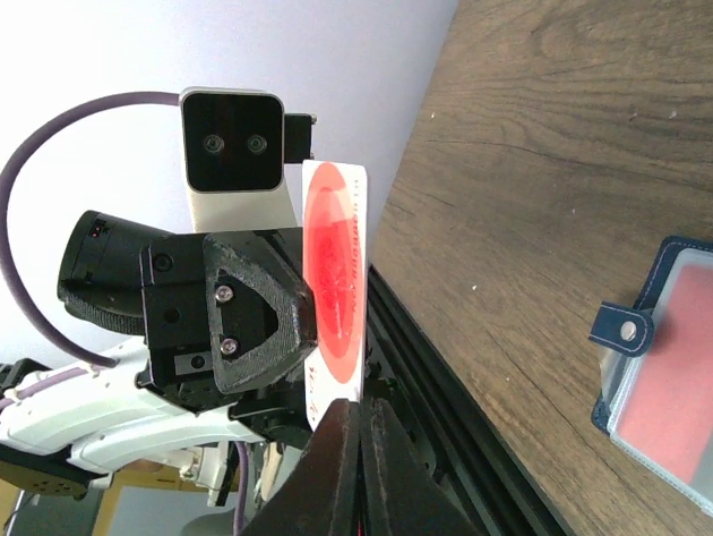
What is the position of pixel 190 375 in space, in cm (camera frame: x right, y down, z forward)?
(-7.5, 4.9, 19.9)

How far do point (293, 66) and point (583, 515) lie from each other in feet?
1.889

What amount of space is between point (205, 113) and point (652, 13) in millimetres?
267

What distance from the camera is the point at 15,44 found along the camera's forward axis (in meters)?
0.513

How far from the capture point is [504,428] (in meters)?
0.296

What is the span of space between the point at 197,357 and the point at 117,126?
1.581ft

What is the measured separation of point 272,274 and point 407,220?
1.314 feet

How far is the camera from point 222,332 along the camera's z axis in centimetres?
17.4

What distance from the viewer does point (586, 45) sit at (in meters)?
0.308

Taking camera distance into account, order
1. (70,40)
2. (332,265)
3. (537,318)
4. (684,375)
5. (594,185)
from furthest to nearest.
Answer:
(70,40), (537,318), (594,185), (684,375), (332,265)

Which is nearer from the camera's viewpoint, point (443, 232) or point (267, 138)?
point (267, 138)

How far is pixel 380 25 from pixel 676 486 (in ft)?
1.963

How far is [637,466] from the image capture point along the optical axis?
208 millimetres

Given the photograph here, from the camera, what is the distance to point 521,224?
0.329 m

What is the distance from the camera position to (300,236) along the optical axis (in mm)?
183

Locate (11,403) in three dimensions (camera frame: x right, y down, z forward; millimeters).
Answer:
(-300, 118, 378)

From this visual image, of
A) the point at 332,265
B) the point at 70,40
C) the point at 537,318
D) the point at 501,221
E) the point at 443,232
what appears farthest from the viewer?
the point at 70,40

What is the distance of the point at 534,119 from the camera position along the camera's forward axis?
34.3 centimetres

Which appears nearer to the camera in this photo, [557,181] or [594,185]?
[594,185]

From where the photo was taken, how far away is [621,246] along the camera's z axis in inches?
9.59

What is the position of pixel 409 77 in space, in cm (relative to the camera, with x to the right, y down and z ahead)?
(7.5, -27.2, 62.8)

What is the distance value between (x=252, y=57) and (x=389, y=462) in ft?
2.000

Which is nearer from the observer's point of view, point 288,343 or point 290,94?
point 288,343
